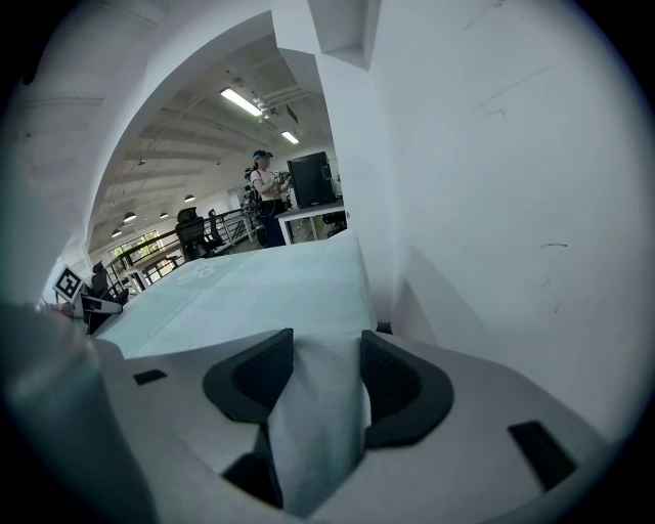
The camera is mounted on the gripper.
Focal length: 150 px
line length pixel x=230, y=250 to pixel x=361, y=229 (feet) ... 13.9
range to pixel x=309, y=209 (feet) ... 4.6
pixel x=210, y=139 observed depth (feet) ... 10.5
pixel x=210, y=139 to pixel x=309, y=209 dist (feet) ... 15.7
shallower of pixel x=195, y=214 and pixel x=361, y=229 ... pixel x=361, y=229
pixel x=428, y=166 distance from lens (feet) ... 0.9
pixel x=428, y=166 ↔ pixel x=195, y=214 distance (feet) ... 8.3
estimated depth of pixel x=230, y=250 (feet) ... 12.5
